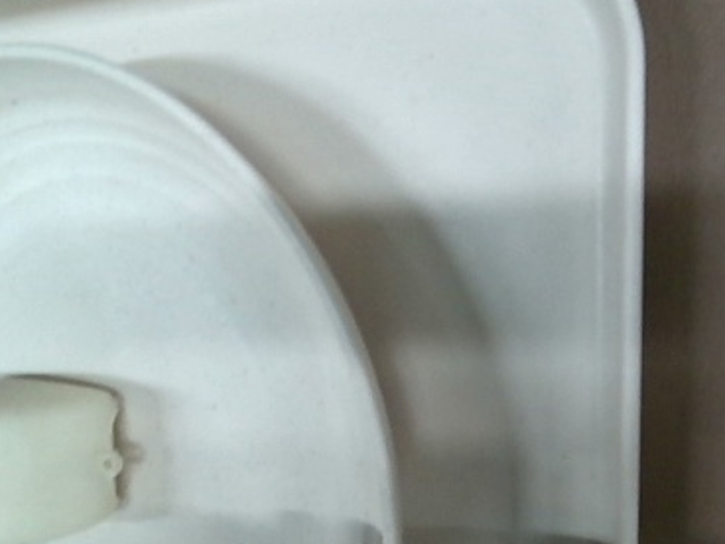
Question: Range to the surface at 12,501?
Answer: 178 mm

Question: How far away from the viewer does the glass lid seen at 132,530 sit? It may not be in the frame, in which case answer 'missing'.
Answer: missing

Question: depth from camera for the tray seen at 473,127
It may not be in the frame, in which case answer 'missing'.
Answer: 150 mm

